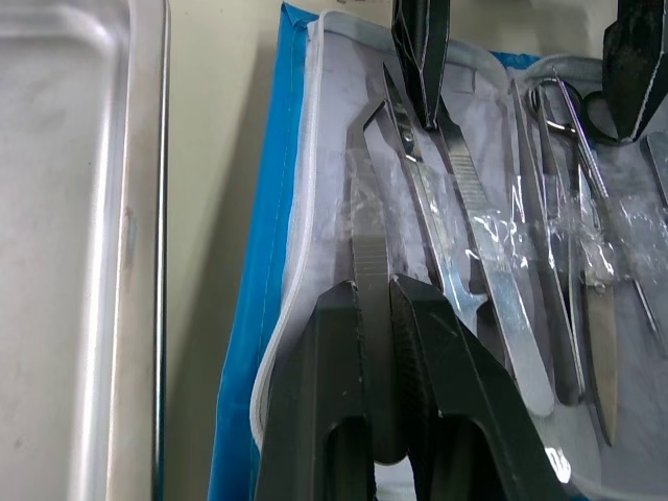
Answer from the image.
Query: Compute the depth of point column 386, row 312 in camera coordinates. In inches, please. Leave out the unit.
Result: 3.6
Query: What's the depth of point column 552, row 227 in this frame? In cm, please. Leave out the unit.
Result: 13.8
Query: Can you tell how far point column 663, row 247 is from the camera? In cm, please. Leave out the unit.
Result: 14.0
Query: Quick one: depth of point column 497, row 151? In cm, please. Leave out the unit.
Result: 14.9
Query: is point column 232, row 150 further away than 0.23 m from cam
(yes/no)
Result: no
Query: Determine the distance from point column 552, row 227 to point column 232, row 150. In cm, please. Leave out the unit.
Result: 11.4
